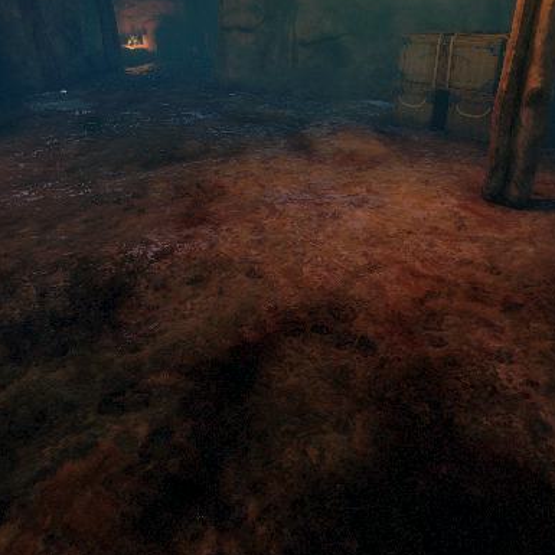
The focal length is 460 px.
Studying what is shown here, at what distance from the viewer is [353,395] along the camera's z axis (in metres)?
2.92

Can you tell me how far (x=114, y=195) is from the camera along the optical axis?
5475 millimetres

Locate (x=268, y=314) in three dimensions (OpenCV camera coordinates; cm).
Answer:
(-6, 27, 365)

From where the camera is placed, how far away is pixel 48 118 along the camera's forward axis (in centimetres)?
963

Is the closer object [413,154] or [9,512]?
[9,512]

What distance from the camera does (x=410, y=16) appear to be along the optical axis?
11.3 metres

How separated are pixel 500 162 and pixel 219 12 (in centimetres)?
993

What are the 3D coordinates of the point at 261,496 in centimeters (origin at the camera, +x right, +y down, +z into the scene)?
(-6, 102, 227)

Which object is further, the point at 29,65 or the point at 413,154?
the point at 29,65

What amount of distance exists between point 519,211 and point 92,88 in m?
12.5

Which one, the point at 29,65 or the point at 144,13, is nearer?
the point at 29,65

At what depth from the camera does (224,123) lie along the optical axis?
363 inches

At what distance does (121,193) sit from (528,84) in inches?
186

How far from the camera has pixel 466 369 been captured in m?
3.06

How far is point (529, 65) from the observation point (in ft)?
14.9

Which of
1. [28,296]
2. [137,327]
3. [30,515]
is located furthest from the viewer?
[28,296]

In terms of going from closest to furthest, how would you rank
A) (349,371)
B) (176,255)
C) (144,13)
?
(349,371), (176,255), (144,13)

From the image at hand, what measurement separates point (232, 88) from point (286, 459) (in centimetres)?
1222

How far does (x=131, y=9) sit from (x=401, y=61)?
54.6 feet

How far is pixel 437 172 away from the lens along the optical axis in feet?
21.1

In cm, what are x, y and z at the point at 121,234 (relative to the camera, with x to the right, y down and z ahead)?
(-156, -46, 477)

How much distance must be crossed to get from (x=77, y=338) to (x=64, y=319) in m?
0.29

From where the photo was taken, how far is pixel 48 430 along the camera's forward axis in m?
2.71
